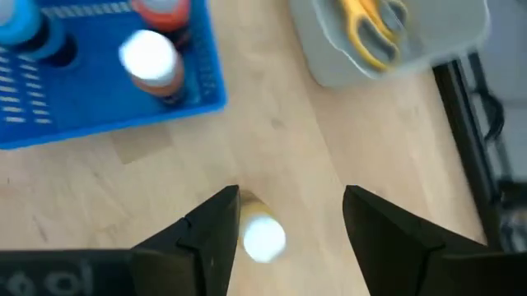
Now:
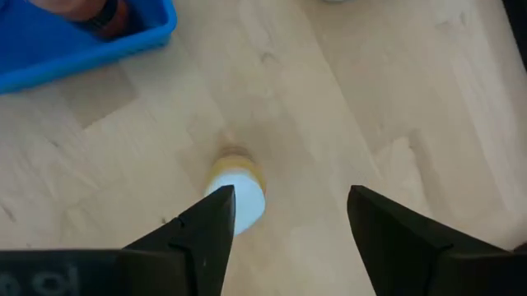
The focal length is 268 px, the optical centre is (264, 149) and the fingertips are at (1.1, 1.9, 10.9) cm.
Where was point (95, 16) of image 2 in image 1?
[171, 95]
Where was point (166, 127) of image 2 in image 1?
[191, 171]
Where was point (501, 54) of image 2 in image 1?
[441, 139]
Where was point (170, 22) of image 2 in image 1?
[219, 103]
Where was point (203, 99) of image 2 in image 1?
[224, 152]
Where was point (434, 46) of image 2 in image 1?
[396, 129]
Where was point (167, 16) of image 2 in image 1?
[218, 99]
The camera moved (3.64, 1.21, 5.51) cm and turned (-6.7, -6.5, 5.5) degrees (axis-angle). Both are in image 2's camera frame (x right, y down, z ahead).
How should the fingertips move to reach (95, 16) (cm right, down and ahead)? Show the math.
Same point in image 1: (171, 95)
Lens distortion: small
Corrected for the turn = (171, 95) rotated by (6.7, 6.5, -5.5) degrees = (196, 72)
Parallax in x = 196 - 95 = 101 px
Pixels from centre = 196 - 264 = -68 px
Depth = (focal length · move right - pixels from centre · move ahead) / parallax = (268 · 3.64 - (-68) · 5.51) / 101 = (975.52 - (-374.68)) / 101 = 1350.2 / 101 = 13.4 cm
Right of the camera ≈ -8.6 cm
Down from the camera ≈ -6.8 cm
From the fingertips = (right, down, depth) - fingertips = (-8.6, -6.8, 13.4) - (1.1, 1.9, 10.9) = (-9.7, -8.7, 2.5) cm
Between the fingers? no
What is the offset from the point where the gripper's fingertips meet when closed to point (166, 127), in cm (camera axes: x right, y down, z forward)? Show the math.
Same point in image 1: (191, 171)
Lens distortion: small
Corrected for the turn = (191, 171) rotated by (6.7, 6.5, -5.5) degrees = (224, 145)
Parallax in x = 224 - 166 = 58 px
Pixels from centre = 224 - 264 = -40 px
Depth = (focal length · move right - pixels from centre · move ahead) / parallax = (268 · 3.64 - (-40) · 5.51) / 58 = (975.52 - (-220.4)) / 58 = 1195.92 / 58 = 20.6 cm
Right of the camera = (x - centre x) · depth / focal length = (166 - 264) · 20.6 / 268 = -7.5 cm
Down from the camera = (y - centre y) · depth / focal length = (127 - 149) · 20.6 / 268 = -1.7 cm
From the fingertips = (right, down, depth) - fingertips = (-7.5, -1.7, 20.6) - (1.1, 1.9, 10.9) = (-8.6, -3.6, 9.7) cm
Between the fingers? no
